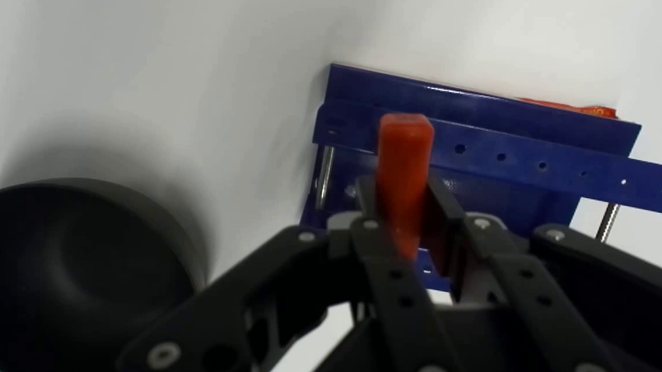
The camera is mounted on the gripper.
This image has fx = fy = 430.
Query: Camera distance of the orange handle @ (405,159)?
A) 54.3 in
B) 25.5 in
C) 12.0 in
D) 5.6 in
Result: D
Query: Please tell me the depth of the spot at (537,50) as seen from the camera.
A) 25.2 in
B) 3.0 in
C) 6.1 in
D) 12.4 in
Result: D
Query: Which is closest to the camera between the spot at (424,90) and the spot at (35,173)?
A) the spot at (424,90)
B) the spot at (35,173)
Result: A
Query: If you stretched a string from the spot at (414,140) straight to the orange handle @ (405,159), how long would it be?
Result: 0.3 in
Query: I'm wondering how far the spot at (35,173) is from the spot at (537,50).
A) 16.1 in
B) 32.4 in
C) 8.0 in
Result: A
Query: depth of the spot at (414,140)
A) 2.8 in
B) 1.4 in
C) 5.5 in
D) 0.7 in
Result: C
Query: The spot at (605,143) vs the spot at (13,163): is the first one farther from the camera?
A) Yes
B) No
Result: B
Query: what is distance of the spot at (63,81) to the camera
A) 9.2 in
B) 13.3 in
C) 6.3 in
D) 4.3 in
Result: B
